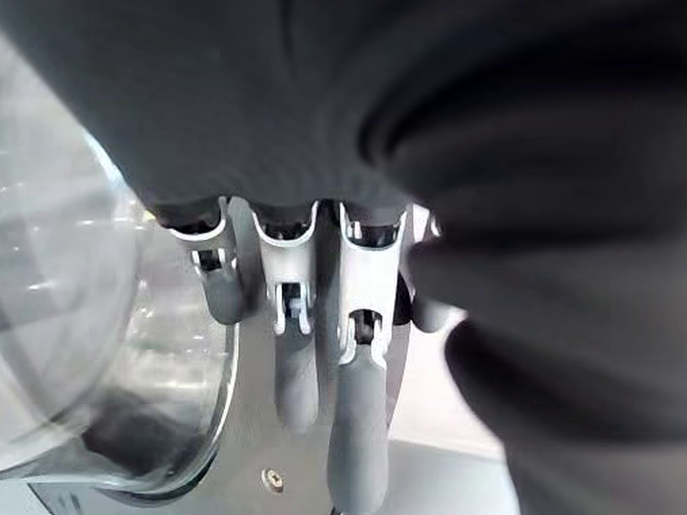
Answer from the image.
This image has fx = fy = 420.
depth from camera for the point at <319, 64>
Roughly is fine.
0.06 m
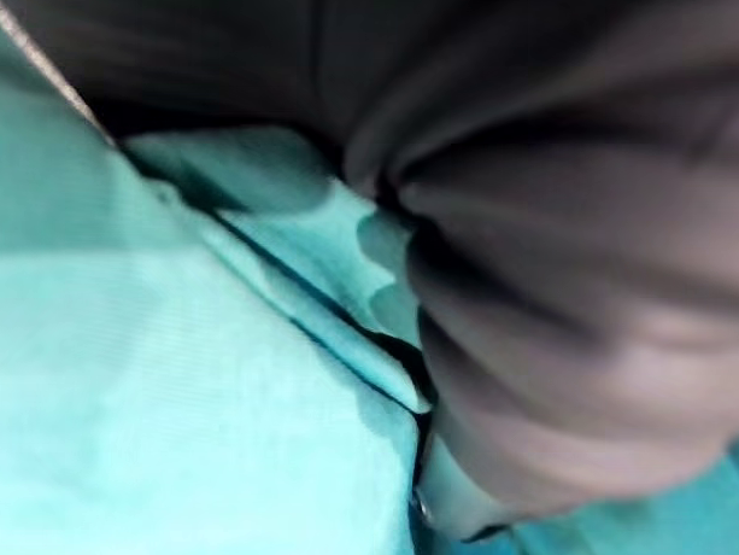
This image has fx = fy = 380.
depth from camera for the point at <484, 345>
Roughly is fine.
0.09 m
